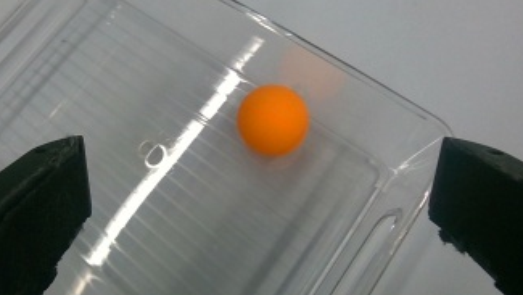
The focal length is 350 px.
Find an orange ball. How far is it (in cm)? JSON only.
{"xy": [272, 112], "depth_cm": 18.7}
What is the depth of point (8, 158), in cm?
24.4
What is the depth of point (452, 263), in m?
0.19
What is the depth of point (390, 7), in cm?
24.3
